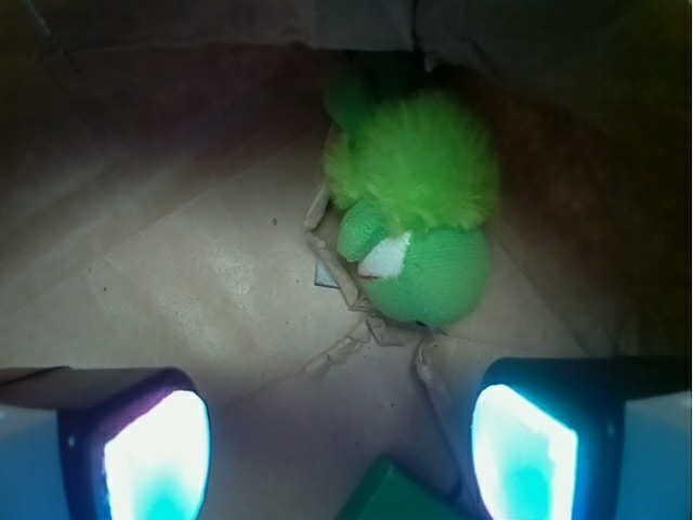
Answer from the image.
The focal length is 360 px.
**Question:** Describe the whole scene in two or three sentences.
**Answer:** The camera looks down past two brightly lit gripper fingers onto a worn, brownish surface with creased and torn paper-like edges. A green soft toy with a fluffy lime-green middle lies near the top, its rounded knit head showing a white patch. Part of a flat-sided green object shows at the bottom edge, between the fingers.

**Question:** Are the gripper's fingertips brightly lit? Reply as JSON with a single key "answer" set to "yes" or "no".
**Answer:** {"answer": "yes"}

**Question:** What's the depth to the green animal @ (x=417, y=212) (mm)? Leave out the unit.
**Answer:** 82

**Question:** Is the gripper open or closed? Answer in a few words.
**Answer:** The gripper is open.

